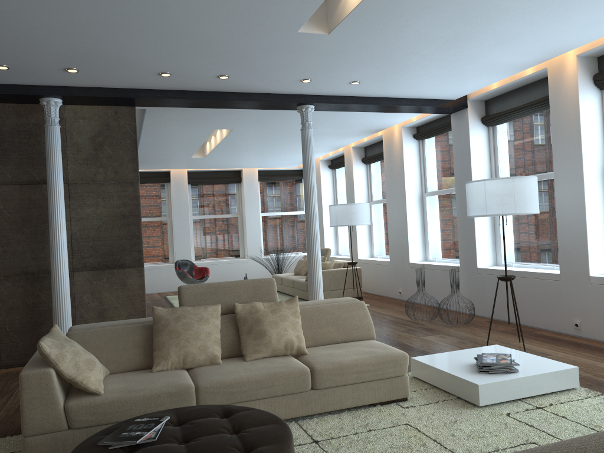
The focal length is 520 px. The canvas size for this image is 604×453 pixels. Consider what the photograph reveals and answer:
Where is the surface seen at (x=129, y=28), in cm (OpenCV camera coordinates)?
(-137, -157, 414)

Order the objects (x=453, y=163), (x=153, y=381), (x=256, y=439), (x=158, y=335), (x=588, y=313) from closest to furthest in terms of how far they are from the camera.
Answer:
(x=256, y=439), (x=153, y=381), (x=158, y=335), (x=588, y=313), (x=453, y=163)

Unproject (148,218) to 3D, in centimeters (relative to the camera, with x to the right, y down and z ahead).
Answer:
(-382, -20, 1306)

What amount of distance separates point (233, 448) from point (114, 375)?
159 cm

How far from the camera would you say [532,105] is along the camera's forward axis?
6379mm

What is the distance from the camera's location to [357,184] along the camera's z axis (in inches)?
428

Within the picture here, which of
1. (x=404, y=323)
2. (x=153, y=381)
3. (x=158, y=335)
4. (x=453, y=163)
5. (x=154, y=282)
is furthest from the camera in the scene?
(x=154, y=282)

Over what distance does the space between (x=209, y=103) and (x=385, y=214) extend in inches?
201

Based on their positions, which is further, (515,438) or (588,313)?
(588,313)

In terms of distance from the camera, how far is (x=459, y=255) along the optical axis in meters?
7.58

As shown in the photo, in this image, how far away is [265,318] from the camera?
13.1 feet

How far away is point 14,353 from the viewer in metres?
5.72

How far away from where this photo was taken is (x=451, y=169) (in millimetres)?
8277

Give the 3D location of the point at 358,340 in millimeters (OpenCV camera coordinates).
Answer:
(462, 932, 4294)

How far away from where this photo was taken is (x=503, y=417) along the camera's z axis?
342 centimetres

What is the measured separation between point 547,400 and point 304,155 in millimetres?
3988

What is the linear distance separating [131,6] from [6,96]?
8.29 feet

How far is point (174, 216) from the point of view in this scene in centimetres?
1295

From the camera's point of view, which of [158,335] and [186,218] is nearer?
[158,335]

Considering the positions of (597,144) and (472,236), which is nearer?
(597,144)

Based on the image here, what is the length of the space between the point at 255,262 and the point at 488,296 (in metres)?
7.53

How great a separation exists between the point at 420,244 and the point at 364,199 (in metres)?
2.25

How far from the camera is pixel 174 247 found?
42.4 ft
